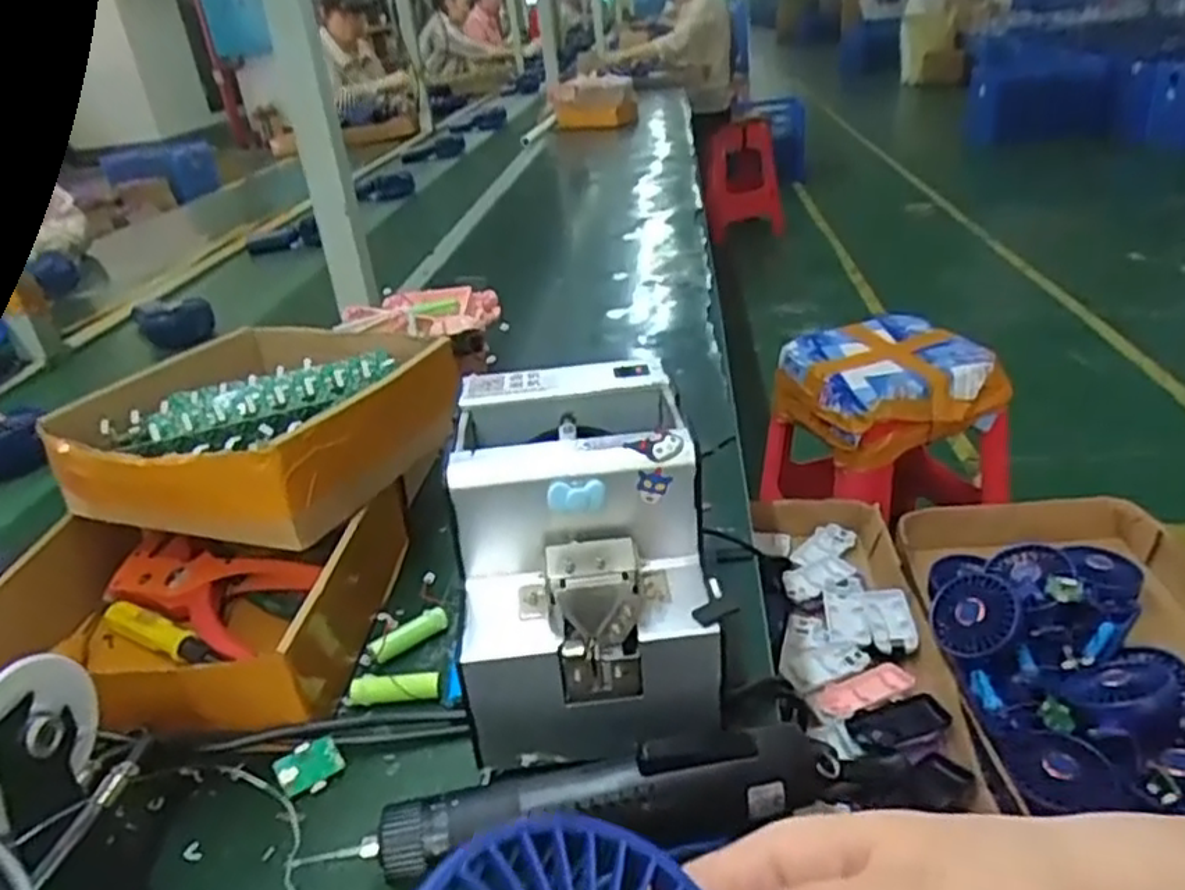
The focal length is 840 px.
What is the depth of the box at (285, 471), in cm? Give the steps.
Endpoints: (39, 421), (441, 448)
Real span ≈ 28.0 cm
Span in the image = √((441 - 39)² + (448 - 421)²) = 403 px
Distance from the camera = focal length × real span / span in the image = 840 × 28.0 / 403 = 58.4 cm
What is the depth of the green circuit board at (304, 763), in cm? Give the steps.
Endpoints: (279, 786), (339, 749)
Real span ≈ 3.6 cm
Span in the image = √((339 - 279)² + (786 - 749)²) = 70 px
Distance from the camera = focal length × real span / span in the image = 840 × 3.6 / 70 = 43.2 cm
